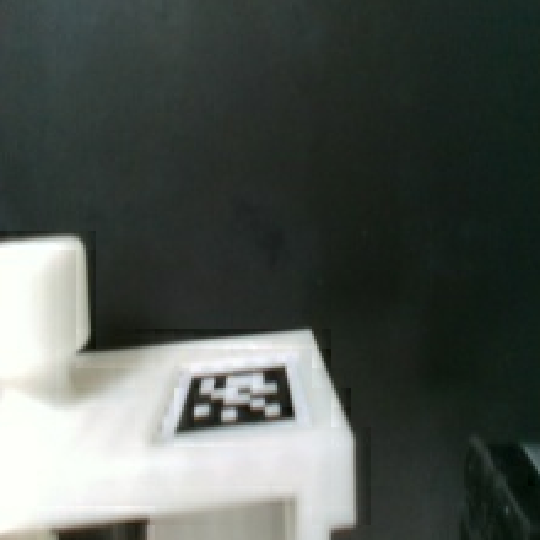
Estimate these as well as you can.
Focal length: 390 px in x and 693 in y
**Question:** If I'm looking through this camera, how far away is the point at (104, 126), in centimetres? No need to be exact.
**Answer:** 9 cm

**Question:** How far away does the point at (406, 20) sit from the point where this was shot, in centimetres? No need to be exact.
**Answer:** 10 cm

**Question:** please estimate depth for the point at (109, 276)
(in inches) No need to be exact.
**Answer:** 4 in

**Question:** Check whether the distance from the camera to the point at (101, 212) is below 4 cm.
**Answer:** no

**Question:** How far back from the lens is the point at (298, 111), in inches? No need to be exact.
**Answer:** 4 in

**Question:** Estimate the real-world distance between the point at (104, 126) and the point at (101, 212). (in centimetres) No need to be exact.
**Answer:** 1 cm

